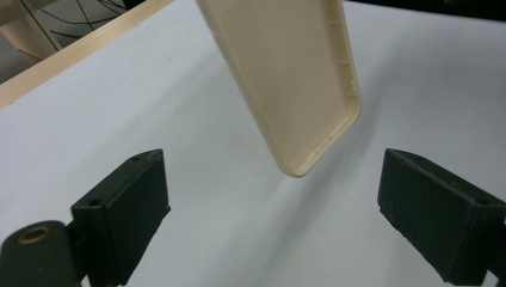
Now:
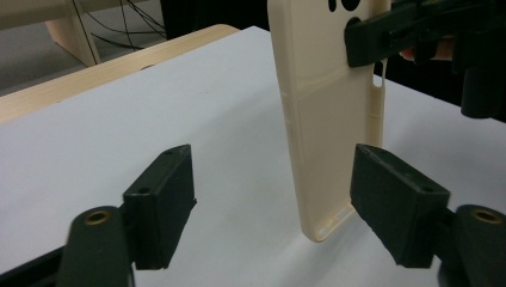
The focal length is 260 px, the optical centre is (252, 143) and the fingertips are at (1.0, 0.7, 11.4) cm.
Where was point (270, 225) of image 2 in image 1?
[252, 175]
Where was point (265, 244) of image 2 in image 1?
[250, 194]
